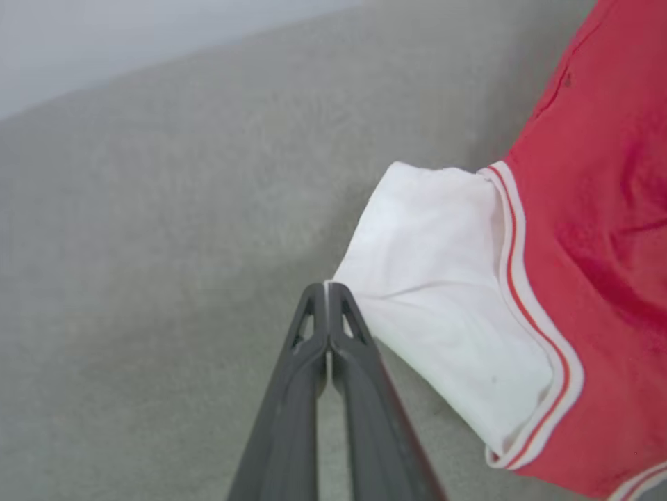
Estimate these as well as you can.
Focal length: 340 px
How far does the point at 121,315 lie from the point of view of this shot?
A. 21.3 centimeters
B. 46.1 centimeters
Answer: A
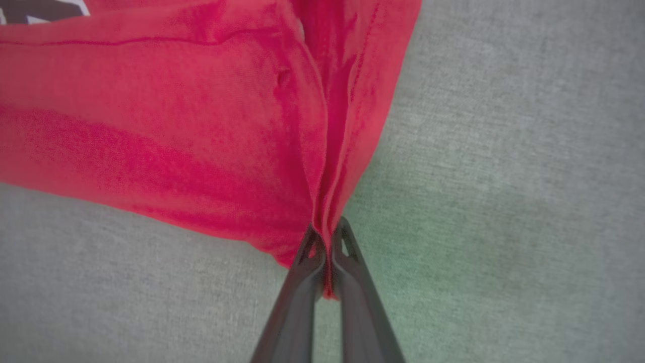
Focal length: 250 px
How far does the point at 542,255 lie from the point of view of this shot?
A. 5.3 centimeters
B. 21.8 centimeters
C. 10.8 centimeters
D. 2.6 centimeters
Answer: C
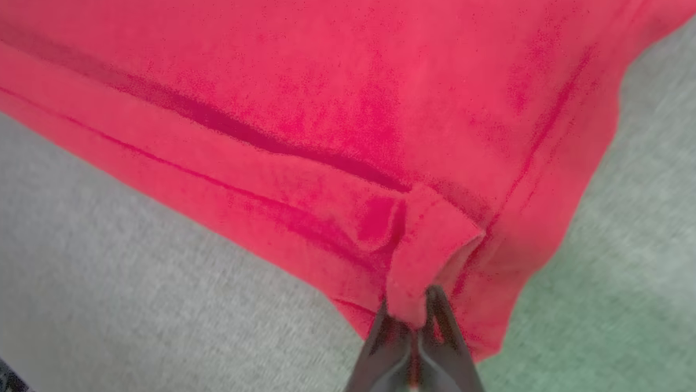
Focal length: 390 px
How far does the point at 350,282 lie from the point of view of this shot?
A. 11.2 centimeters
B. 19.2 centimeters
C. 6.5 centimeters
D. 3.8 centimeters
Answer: A
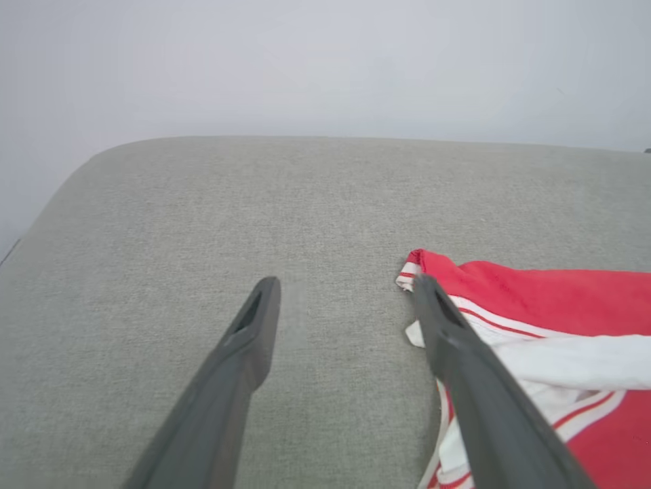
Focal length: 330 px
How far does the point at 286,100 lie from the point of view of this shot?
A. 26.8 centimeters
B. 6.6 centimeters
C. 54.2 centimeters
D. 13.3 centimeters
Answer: C
